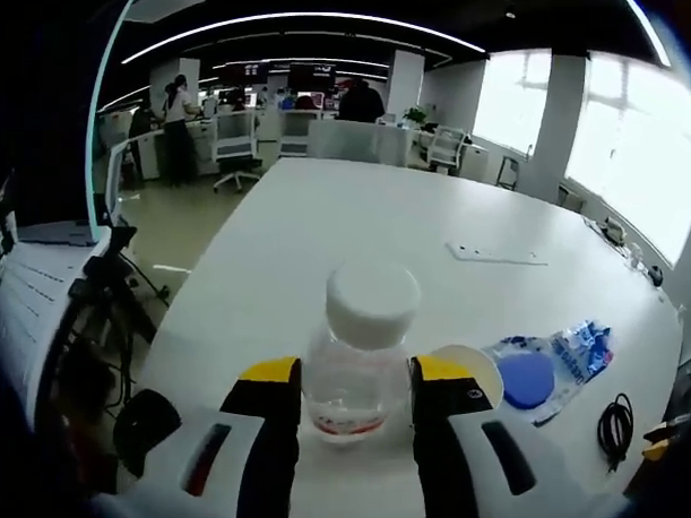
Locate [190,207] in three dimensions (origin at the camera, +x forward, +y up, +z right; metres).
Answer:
(2.046, 0.517, -1.603)

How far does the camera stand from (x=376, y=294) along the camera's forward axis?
70 millimetres

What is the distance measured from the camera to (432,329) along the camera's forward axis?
0.273m

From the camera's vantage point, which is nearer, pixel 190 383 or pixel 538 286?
pixel 190 383

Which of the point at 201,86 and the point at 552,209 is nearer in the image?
the point at 552,209

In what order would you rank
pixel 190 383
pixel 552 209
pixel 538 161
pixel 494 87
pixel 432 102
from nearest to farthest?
pixel 190 383 → pixel 552 209 → pixel 538 161 → pixel 494 87 → pixel 432 102

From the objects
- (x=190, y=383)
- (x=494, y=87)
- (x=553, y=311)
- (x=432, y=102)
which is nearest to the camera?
(x=190, y=383)

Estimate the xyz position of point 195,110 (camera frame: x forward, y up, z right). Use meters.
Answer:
(2.157, 1.873, -1.957)

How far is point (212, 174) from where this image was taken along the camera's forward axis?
2.716 m

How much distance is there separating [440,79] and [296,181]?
634.9 centimetres

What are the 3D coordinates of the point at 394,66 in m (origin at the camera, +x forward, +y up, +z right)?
(4.172, 4.527, 1.080)

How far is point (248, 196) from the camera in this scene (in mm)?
533

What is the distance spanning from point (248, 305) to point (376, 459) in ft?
0.732

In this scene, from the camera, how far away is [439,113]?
15.460ft

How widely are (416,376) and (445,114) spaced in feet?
19.724

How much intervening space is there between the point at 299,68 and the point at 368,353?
347.9cm

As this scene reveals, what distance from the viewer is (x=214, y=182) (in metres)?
2.591

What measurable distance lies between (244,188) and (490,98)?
425.2 centimetres

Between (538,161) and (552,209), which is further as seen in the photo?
(538,161)

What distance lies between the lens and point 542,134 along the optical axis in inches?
77.27

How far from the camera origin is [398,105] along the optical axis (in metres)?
4.742

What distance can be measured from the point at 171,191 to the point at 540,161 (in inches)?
186.37

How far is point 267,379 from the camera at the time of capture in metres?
0.085
